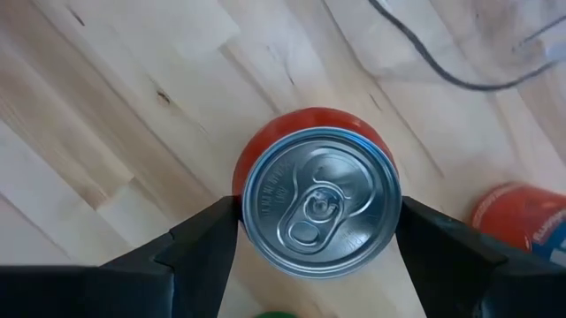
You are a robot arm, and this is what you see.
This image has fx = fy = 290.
(1) If a person looks straight into the lens, is the silver can located at 321,199 on their right side relative to the red can located at 519,212? Format: JSON
Solution: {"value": "yes"}
(2) If the silver can located at 321,199 and the red can located at 519,212 swapped places, would the silver can located at 321,199 end up farther left in the picture? Format: JSON
Solution: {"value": "no"}
(3) Subtracting the camera distance of the silver can located at 321,199 from that of the red can located at 519,212, is the result positive or negative? Format: JSON
Solution: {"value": "positive"}
